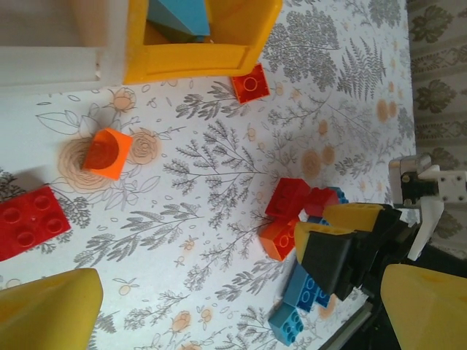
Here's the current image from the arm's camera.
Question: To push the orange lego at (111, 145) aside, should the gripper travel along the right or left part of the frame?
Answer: left

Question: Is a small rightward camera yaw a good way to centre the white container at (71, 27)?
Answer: no

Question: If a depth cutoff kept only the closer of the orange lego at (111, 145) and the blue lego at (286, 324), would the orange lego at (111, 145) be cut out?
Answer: no

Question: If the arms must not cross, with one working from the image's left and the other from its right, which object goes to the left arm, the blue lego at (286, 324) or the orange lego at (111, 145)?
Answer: the orange lego

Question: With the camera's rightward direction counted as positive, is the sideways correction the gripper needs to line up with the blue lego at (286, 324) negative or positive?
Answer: positive

